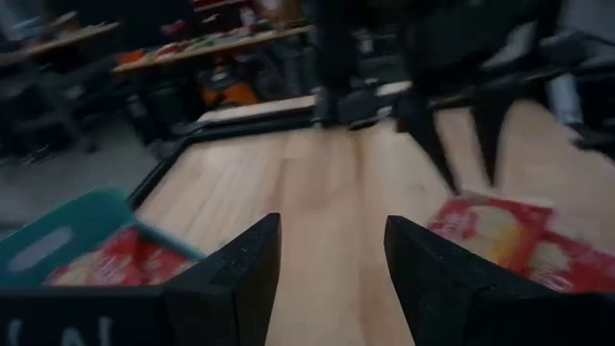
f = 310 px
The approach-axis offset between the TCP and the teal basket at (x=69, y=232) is 21.5 cm.
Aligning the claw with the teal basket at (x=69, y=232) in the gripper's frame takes 28.9 cm left and 12.7 cm down.
